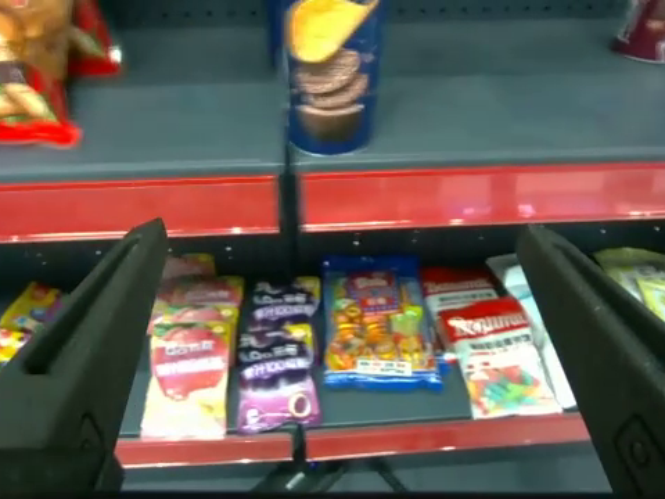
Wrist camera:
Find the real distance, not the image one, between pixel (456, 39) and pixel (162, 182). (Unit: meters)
approx. 0.355 m
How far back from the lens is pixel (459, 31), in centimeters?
approx. 50.4 cm
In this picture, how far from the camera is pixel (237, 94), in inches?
approx. 15.0 in
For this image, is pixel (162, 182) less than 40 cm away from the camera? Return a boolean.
true
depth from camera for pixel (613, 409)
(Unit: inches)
approx. 3.4 in
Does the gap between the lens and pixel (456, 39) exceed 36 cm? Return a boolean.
true
